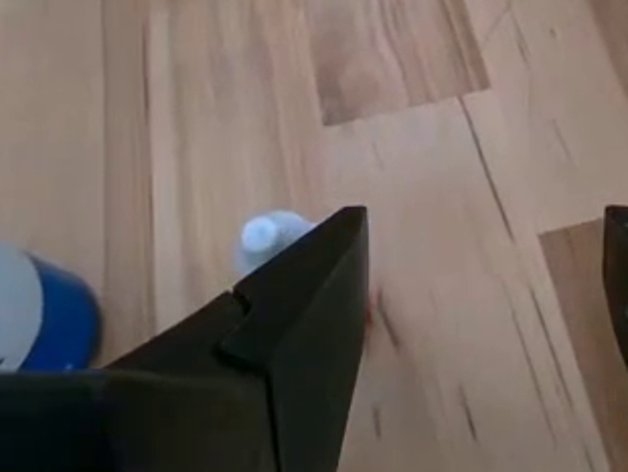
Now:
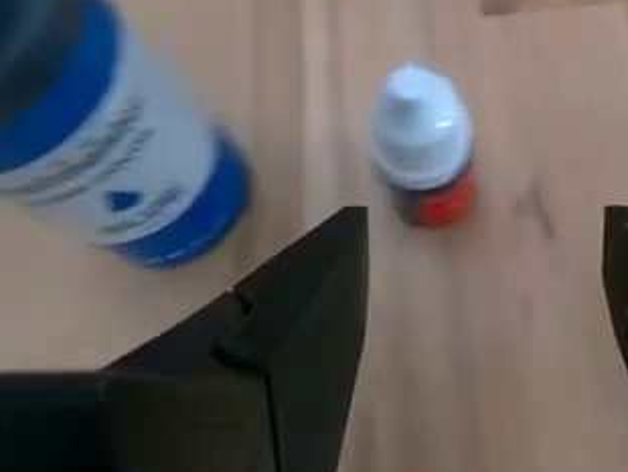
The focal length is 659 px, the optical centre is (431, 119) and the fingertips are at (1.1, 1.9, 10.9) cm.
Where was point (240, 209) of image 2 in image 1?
[90, 353]
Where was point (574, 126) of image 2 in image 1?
[414, 228]
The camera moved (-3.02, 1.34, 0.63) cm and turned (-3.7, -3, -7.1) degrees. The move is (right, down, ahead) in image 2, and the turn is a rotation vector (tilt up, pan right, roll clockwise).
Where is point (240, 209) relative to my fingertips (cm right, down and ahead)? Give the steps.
In image 1: (90, 353)
Lens distortion: small
With the camera's turn undone = (90, 353) rotated by (3.7, 3, 7.1) degrees = (116, 261)
Shift in x = 116 - 240 = -124 px
Pixels from centre = 116 - 431 = -315 px
Depth = (focal length * move right - pixels from centre * move ahead) / shift = (659 * (-3.02) - (-315) * 0.63) / (-124) = (-1990.18 - (-198.45)) / (-124) = -1791.73 / (-124) = 14.4 cm
Right of the camera = (x - centre x) * depth / focal length = (240 - 431) * 14.4 / 659 = -4.2 cm
Down from the camera = (y - centre y) * depth / focal length = (209 - 119) * 14.4 / 659 = 2.0 cm
From the fingertips = (right, down, depth) - fingertips = (-4.2, 2.0, 14.4) - (1.1, 1.9, 10.9) = (-5.3, 0.1, 3.5) cm
Between the fingers? no
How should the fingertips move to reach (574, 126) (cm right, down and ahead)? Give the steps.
In image 1: (414, 228)
Lens distortion: small
With the camera's turn undone = (414, 228) rotated by (3.7, 3, 7.1) degrees = (438, 184)
Shift in x = 438 - 574 = -136 px
Pixels from centre = 438 - 431 = 7 px
Depth = (focal length * move right - pixels from centre * move ahead) / shift = (659 * (-3.02) - 7 * 0.63) / (-136) = (-1990.18 - 4.41) / (-136) = -1994.59 / (-136) = 14.7 cm
Right of the camera = (x - centre x) * depth / focal length = (574 - 431) * 14.7 / 659 = 3.2 cm
Down from the camera = (y - centre y) * depth / focal length = (126 - 119) * 14.7 / 659 = 0.2 cm
From the fingertips = (right, down, depth) - fingertips = (3.2, 0.2, 14.7) - (1.1, 1.9, 10.9) = (2.1, -1.7, 3.8) cm
Between the fingers? no
